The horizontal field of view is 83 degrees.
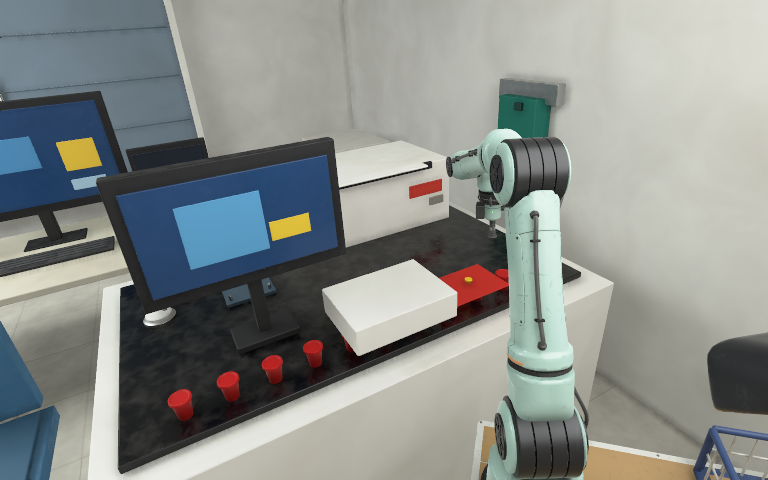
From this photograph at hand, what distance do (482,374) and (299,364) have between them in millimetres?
590

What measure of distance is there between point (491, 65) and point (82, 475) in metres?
2.89

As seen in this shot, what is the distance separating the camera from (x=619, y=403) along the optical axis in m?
2.15

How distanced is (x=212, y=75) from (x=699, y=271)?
354.2cm

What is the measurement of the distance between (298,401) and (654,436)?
1730 mm

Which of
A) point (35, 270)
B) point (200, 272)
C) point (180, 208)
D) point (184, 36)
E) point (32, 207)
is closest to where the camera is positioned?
point (180, 208)

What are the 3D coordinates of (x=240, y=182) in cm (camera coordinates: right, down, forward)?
(-38.3, -15.3, 115.4)

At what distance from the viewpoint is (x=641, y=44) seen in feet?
5.57

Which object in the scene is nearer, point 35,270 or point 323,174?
point 323,174

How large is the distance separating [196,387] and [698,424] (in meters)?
2.08

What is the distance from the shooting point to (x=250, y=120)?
3.81 metres

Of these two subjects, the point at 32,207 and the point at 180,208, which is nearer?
the point at 180,208

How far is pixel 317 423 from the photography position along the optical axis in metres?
1.13

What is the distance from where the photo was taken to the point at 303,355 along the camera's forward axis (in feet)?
4.29

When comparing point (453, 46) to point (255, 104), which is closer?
point (453, 46)

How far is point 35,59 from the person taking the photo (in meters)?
2.92

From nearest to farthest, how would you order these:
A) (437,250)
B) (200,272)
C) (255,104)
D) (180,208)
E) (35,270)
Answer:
(180,208)
(200,272)
(437,250)
(35,270)
(255,104)

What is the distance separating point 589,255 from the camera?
218.6 cm

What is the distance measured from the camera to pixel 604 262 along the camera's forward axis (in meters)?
2.12

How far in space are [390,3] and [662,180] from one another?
90.93 inches

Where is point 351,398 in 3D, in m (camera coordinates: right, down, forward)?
(-0.089, 0.432, 1.180)

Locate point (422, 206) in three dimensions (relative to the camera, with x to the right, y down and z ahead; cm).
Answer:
(18.2, -15.8, 204.2)

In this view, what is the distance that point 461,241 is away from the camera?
6.274 feet
